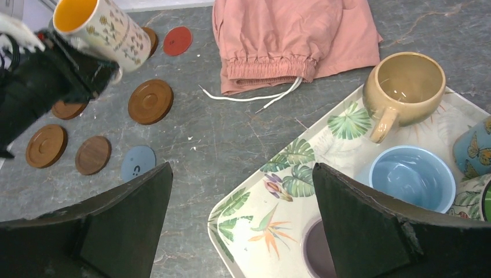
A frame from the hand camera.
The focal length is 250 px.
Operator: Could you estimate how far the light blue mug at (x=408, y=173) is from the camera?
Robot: 14.4 inches.
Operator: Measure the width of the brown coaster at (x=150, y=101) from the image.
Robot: 4.3 inches.
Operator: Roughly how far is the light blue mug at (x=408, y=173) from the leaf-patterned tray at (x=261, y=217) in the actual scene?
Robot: 9.1 inches.
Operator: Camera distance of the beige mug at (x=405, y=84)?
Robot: 15.5 inches.
